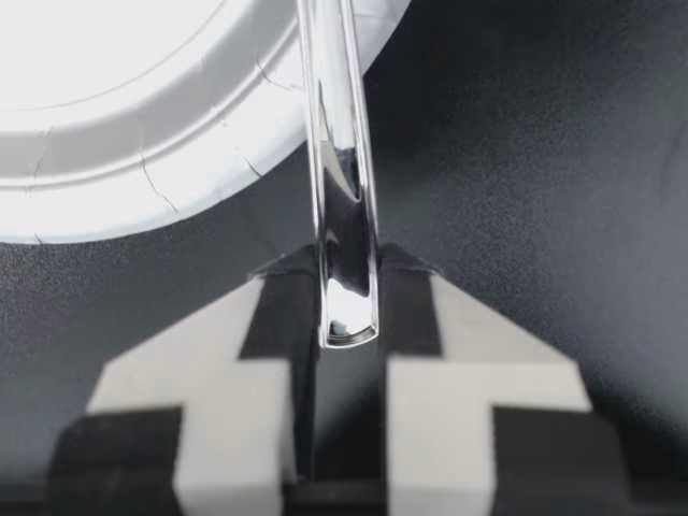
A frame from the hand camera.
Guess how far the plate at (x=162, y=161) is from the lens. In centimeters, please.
Somewhere near 18 centimeters.
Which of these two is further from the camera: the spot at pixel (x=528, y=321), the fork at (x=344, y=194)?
The spot at pixel (x=528, y=321) is the more distant one.
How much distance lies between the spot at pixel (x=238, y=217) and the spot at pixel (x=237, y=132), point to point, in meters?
It comes to 0.03 meters.
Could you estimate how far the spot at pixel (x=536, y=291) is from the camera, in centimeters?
I'd say 19 centimeters.
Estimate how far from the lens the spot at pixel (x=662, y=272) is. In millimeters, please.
The camera is 177 millimeters from the spot at pixel (x=662, y=272).
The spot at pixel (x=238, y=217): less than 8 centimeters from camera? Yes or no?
No.
